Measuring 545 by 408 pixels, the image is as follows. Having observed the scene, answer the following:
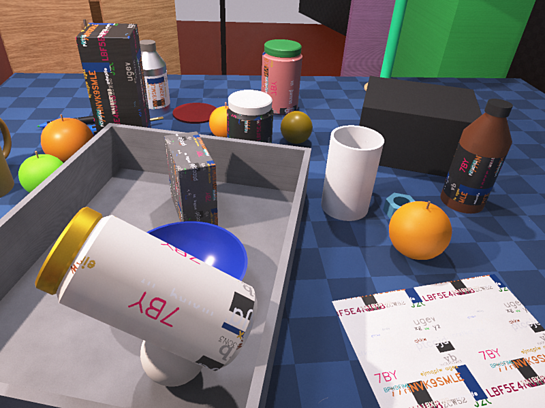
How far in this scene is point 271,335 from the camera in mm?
333

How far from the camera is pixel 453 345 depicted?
422 mm

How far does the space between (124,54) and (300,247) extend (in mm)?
358

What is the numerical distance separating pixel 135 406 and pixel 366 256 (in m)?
0.31

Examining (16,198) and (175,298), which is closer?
(175,298)

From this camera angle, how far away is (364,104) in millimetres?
656

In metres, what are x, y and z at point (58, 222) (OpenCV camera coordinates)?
(-0.264, 0.023, 0.516)

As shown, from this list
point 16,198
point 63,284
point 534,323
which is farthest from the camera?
point 16,198

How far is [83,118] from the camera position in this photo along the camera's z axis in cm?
76.1

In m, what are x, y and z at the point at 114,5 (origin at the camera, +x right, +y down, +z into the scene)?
(-0.567, -0.713, 1.494)

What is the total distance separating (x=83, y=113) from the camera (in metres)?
0.81

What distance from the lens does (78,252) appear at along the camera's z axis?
0.907 feet

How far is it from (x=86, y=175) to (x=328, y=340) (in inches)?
14.99

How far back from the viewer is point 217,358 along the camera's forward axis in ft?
1.00

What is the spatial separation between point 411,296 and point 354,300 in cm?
6.6

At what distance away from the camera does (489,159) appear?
550 millimetres

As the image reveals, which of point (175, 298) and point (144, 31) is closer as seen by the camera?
point (175, 298)

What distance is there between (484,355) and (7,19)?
1.76 metres

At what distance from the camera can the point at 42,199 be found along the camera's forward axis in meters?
0.48

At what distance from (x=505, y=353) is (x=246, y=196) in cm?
36.6

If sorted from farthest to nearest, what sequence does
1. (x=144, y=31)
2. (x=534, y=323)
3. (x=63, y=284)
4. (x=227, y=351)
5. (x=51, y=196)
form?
(x=144, y=31) → (x=51, y=196) → (x=534, y=323) → (x=227, y=351) → (x=63, y=284)

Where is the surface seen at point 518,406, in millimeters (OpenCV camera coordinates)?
(220, 181, 373)
